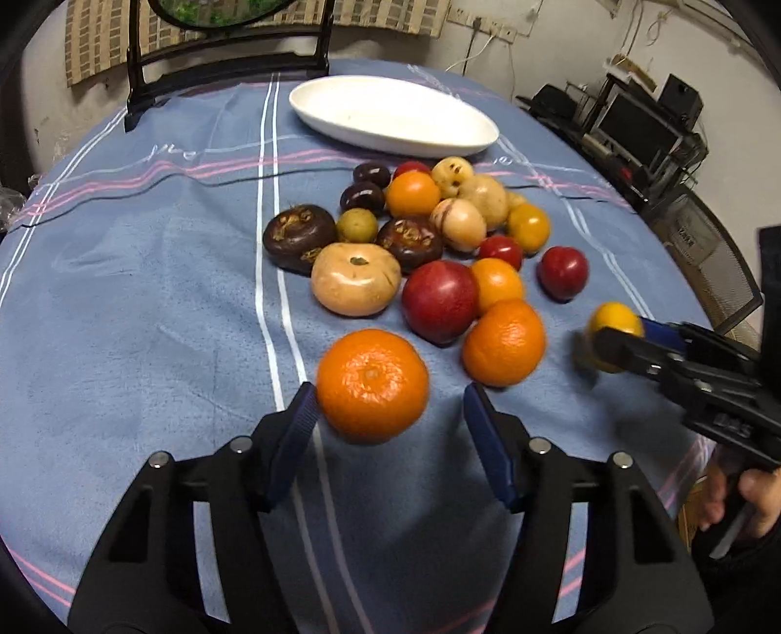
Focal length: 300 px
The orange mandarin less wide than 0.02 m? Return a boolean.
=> false
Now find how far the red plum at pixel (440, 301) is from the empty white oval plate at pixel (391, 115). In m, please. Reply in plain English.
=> Straight-line distance, the empty white oval plate to the red plum: 0.313 m.
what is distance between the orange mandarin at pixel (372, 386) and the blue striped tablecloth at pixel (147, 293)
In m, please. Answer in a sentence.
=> The segment joining the orange mandarin and the blue striped tablecloth has a length of 0.148 m.
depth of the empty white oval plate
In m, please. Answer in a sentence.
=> The empty white oval plate is at a depth of 0.329 m.
